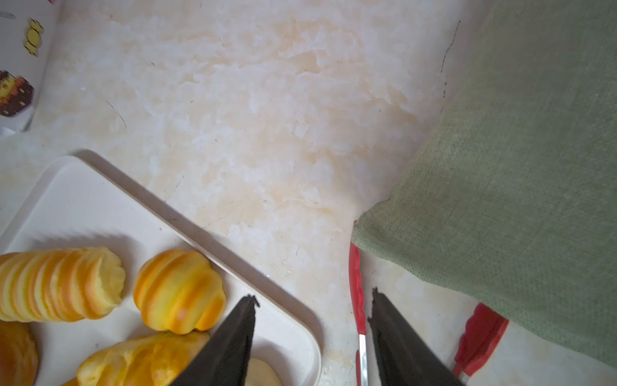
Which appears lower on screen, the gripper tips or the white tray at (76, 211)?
the gripper tips
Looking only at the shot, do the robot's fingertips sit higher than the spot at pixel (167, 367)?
yes
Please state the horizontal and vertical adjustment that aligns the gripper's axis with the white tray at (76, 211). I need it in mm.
284 mm left, 49 mm down
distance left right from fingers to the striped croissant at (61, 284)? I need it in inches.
9.3 in left
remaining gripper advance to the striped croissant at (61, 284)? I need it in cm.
~7.9 cm
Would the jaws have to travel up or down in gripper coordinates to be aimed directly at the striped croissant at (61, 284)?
down
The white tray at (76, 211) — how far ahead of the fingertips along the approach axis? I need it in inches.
~6.1 in
